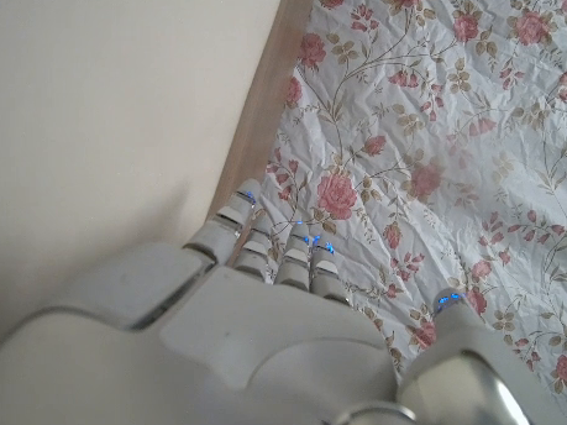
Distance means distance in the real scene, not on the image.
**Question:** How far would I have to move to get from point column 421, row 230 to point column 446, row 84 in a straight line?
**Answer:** about 265 mm

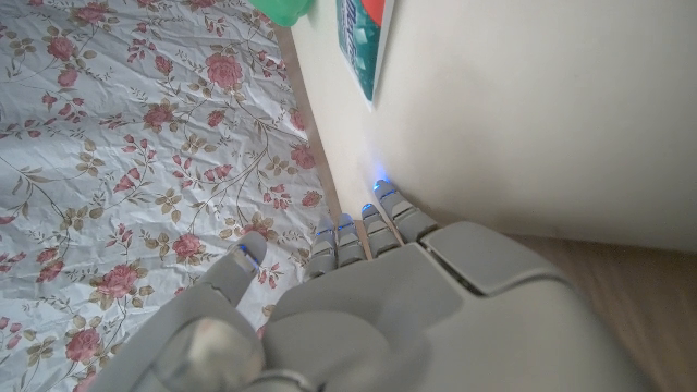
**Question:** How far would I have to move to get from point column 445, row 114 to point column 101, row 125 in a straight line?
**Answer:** about 691 mm

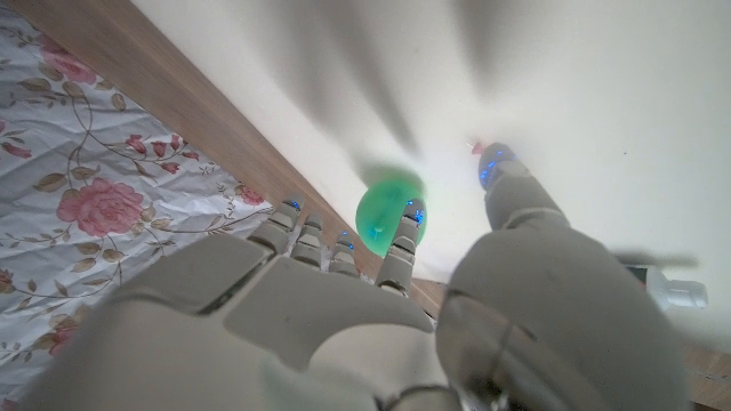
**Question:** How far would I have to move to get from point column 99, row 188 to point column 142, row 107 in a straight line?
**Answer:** about 130 mm

